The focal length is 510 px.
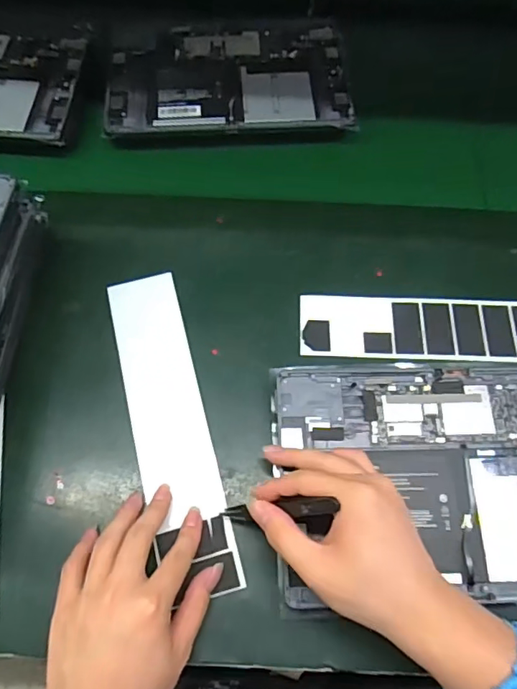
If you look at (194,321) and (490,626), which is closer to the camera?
(490,626)

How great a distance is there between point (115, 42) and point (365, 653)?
0.623 meters

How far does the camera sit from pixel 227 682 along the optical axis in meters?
0.456

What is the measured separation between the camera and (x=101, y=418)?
0.414 m

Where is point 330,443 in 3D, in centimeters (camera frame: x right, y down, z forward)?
(5.4, 7.4, 38.4)

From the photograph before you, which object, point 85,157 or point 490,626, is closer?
point 490,626

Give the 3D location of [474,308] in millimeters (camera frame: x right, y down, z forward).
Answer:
(192, -32, 455)

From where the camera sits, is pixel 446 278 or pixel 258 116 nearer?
pixel 446 278

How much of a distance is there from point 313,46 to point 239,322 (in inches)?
13.45

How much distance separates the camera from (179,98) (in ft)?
1.746

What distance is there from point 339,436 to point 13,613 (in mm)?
264

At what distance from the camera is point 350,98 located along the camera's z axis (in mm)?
536

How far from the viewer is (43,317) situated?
0.434 meters

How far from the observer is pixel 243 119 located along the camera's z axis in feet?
1.710

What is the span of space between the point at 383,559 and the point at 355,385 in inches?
5.55

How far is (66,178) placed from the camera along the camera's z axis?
506 millimetres

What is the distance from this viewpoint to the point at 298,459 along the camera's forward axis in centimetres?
35.6

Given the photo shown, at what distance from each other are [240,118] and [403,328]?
0.269m

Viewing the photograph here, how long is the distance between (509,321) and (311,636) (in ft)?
1.000

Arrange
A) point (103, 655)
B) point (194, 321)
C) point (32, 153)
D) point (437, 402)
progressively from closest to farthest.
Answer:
point (103, 655) → point (437, 402) → point (194, 321) → point (32, 153)

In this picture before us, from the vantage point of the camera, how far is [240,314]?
452 mm

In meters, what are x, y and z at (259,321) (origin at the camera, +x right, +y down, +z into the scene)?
(0.001, -0.021, 0.451)

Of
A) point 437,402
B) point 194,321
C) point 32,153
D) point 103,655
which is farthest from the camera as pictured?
point 32,153
